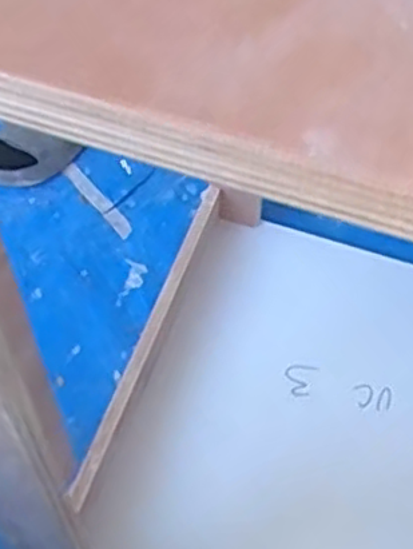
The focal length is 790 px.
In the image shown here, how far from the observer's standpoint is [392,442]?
1.042m

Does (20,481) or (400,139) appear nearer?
(400,139)

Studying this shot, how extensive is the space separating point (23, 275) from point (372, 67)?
1013 mm

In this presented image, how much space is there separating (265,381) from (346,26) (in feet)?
2.883

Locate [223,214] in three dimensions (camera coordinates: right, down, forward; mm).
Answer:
(26, -89, 1160)

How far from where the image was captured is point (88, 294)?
1.150 m

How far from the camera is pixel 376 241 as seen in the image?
115.3 centimetres

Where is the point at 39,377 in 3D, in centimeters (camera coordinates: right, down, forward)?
(-12.5, 7.6, 61.7)

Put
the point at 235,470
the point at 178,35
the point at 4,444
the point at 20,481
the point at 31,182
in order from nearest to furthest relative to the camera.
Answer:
the point at 178,35
the point at 4,444
the point at 20,481
the point at 235,470
the point at 31,182

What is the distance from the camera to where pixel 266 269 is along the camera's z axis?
3.721ft

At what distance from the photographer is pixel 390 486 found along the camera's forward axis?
1.036m

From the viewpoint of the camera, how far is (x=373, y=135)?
18.4cm

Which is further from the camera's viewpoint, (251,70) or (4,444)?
(4,444)

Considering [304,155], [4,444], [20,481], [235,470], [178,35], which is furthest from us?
[235,470]

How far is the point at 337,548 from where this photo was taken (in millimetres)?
1036

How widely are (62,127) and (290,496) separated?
0.921 m

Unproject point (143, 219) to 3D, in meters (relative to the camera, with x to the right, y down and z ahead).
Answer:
(-0.095, -0.084, 1.207)

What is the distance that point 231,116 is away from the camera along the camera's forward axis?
188 mm

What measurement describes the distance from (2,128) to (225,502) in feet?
2.091

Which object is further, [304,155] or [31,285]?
[31,285]

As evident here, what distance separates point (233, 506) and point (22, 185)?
0.562 metres

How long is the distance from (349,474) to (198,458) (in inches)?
7.69

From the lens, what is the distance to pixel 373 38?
0.202m
